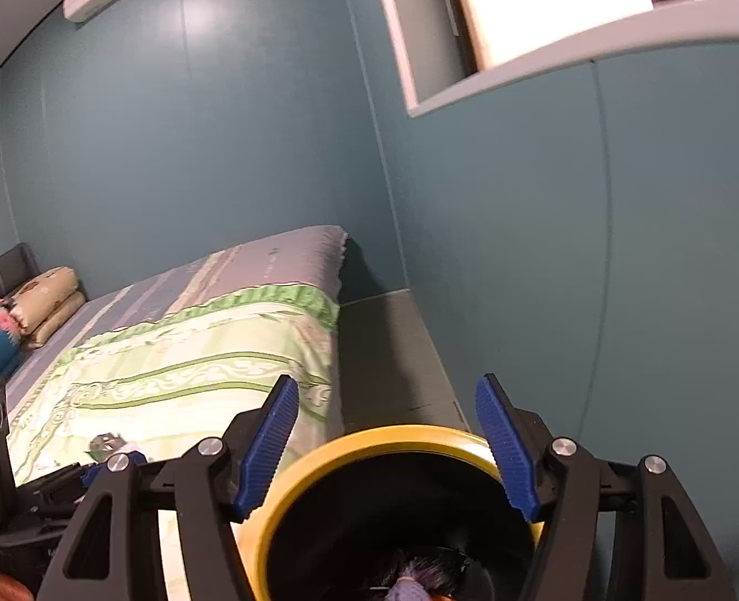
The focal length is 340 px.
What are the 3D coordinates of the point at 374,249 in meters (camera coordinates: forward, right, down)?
(1.720, 0.026, -0.263)

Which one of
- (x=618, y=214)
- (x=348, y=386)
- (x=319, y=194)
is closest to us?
(x=618, y=214)

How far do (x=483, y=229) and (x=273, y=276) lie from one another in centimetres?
73.7

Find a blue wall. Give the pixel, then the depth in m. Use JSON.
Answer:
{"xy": [553, 263], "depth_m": 0.295}

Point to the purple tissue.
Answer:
(404, 599)

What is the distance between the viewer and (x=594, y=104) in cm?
16.5

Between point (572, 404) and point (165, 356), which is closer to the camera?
point (572, 404)

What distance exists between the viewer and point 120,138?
4.369ft

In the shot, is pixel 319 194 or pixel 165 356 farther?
pixel 319 194

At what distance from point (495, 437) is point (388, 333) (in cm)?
140.8

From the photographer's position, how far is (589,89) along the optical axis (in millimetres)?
164

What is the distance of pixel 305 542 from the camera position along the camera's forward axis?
0.930ft

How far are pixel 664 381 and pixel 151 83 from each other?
2.109 metres

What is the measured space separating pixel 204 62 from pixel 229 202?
0.775 meters

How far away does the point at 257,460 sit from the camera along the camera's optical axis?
0.272ft

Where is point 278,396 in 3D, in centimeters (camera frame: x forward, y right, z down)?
(10.7, -3.0, 3.2)

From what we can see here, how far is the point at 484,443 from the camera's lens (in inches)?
11.08

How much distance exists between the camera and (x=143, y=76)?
1.203m

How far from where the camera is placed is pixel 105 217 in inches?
59.15
